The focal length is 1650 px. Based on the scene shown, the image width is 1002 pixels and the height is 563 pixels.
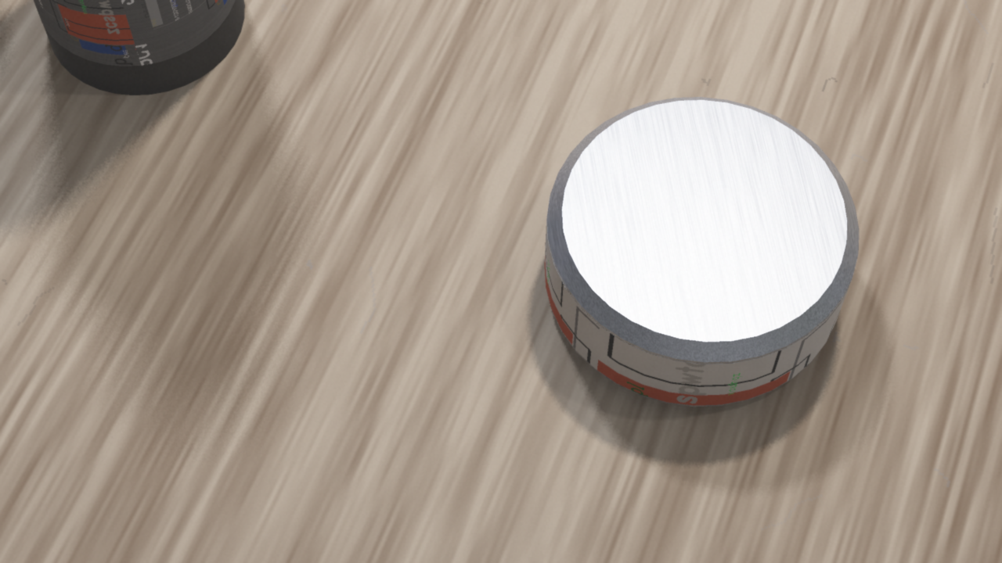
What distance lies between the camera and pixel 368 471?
0.448 m

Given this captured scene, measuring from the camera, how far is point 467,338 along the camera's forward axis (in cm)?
46.8

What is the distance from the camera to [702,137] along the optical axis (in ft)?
1.508

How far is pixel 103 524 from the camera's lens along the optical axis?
1.444 ft

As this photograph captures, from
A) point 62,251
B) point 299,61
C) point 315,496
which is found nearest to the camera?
point 315,496

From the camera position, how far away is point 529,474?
447mm

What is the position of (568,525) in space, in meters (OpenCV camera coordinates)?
(0.018, 0.065, 0.440)

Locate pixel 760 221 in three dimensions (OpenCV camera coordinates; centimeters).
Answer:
(7.0, -1.6, 44.6)

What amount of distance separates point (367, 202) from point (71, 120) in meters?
0.096

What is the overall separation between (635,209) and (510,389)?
0.201ft

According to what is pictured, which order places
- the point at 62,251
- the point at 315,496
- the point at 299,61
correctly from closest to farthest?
the point at 315,496
the point at 62,251
the point at 299,61

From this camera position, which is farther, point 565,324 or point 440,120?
point 440,120

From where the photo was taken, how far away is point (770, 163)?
17.93 inches

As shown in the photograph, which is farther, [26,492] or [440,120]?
[440,120]

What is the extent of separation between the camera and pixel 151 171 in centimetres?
49.6

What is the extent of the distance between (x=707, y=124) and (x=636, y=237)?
43 mm

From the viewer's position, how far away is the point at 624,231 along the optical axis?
444mm

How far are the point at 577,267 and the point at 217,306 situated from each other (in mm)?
108

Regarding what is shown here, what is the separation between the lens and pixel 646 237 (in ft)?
1.455

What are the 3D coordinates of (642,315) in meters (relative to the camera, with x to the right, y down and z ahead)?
(0.037, 0.009, 0.432)

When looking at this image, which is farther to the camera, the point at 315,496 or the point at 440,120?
the point at 440,120

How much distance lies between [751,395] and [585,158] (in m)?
0.080
